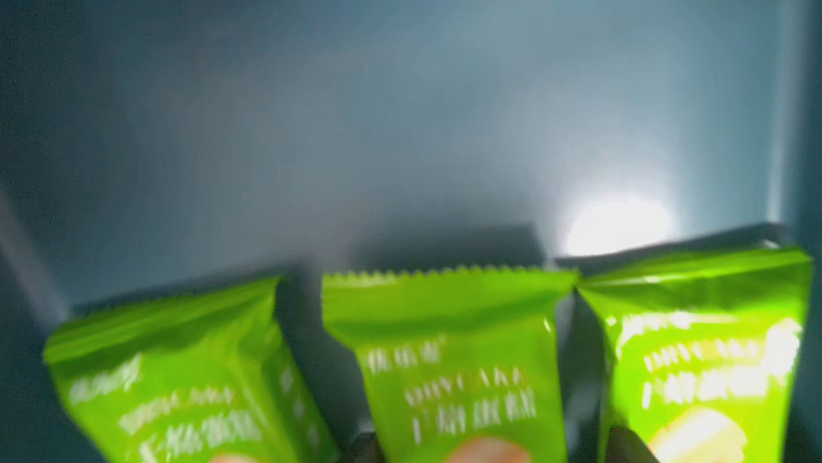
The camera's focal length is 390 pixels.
[request] Work out how far the gripper fingertips are from the green packet near <176, 378>.
(A) 132 millimeters
(B) 578 millimeters
(C) 63 millimeters
(D) 276 millimeters
[reply] C
